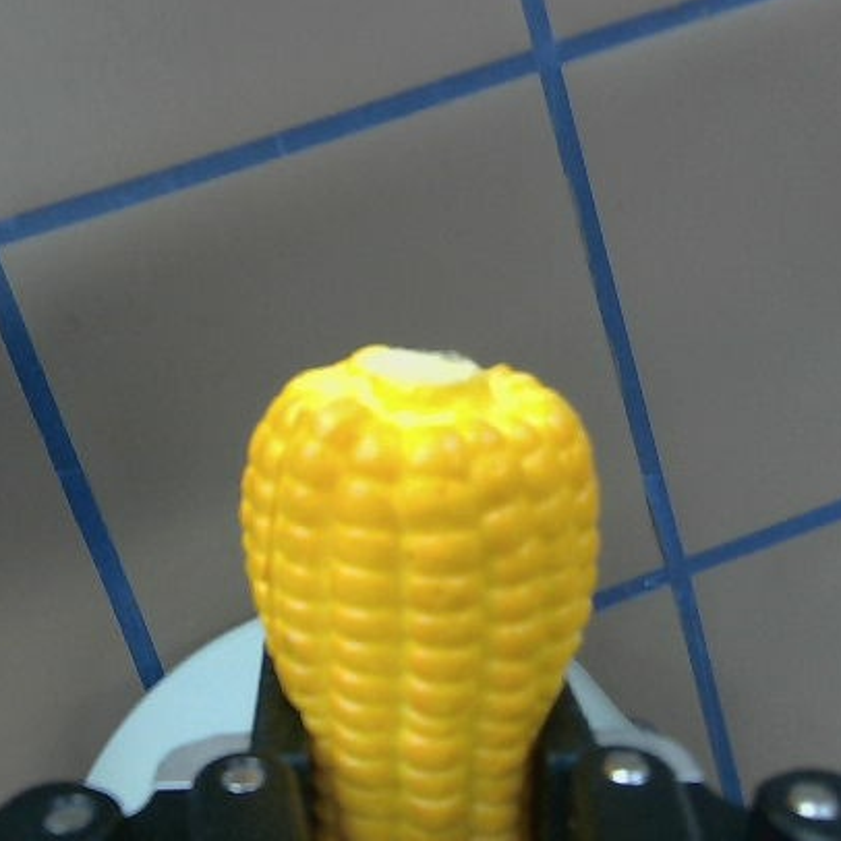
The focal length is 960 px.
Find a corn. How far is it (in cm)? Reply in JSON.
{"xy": [421, 489], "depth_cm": 11.1}
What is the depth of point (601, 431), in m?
0.43
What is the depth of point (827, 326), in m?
0.44
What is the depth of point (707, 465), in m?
0.44
